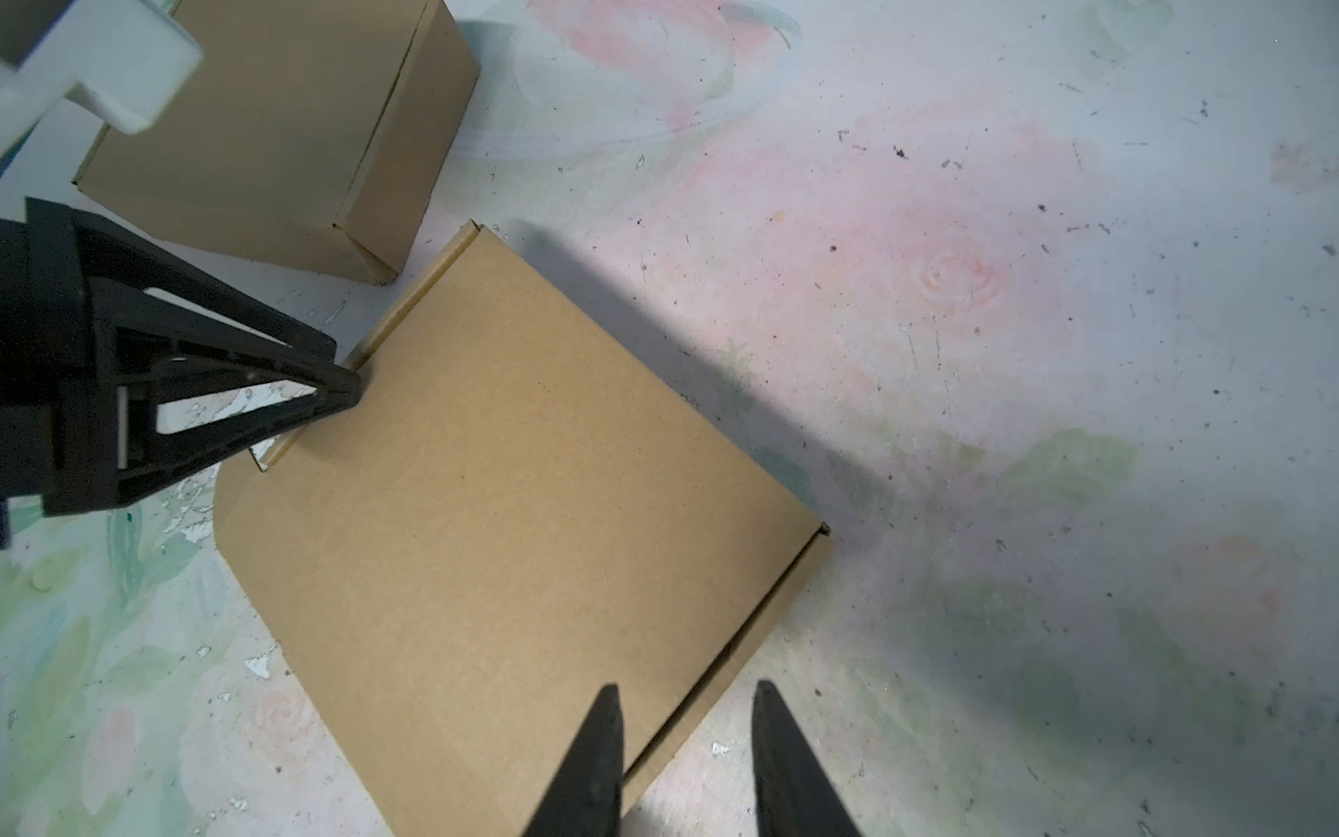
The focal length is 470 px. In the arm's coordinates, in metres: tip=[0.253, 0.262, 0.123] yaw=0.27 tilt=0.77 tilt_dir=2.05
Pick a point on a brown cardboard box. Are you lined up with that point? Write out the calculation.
Brown cardboard box: pixel (513, 538)
Spot straight below the gripper: (717, 656)
Gap right in the picture ≈ -0.078 m
Gap up in the picture ≈ 0.038 m
Picture right, in the arm's axes = (cos(yaw), sin(yaw)) = (cos(0.27), sin(0.27)) = (0.964, 0.267)
Picture up, in the arm's axes = (-sin(yaw), cos(yaw)) = (-0.267, 0.964)
Move = gap right * picture right + gap up * picture up = -0.078 * (0.964, 0.267) + 0.038 * (-0.267, 0.964) = (-0.085, 0.016) m
Goal = tip + move = (0.253, 0.262) + (-0.085, 0.016) = (0.168, 0.278) m
Length of the move = sqrt((-0.085)^2 + 0.016^2) = 0.086 m
Lined up (within 0.02 m)? 0.086 >= 0.02, so no
